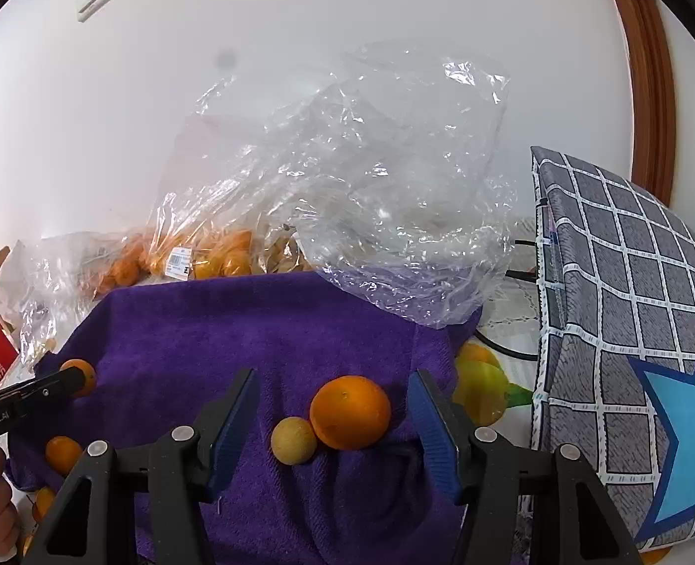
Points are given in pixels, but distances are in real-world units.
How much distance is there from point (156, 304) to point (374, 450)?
242mm

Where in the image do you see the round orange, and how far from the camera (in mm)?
(350, 412), 133 mm

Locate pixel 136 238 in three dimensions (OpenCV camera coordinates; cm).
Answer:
(-31.3, -6.9, 37.5)

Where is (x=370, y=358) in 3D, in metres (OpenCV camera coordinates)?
(0.015, 0.048, 0.191)

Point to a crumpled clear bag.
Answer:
(378, 205)

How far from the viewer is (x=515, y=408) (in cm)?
14.9

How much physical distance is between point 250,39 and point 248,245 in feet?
0.871

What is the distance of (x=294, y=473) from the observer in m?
0.133

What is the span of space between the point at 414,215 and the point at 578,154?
0.310 meters

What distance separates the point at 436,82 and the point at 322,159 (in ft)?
0.447

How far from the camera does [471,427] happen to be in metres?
0.077

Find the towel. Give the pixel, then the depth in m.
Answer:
(253,334), 0.229 m

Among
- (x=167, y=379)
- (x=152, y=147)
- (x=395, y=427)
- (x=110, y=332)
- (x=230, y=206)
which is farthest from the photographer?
(x=152, y=147)

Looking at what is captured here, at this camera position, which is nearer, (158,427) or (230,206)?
(158,427)

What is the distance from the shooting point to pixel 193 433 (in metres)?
0.068

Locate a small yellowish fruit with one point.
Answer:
(294, 441)

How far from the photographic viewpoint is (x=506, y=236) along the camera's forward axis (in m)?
0.178

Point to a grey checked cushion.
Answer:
(626,305)

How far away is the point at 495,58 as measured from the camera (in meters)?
0.262

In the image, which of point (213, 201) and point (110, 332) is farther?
point (213, 201)

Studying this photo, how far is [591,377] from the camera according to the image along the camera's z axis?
0.127 m

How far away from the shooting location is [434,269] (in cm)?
19.2
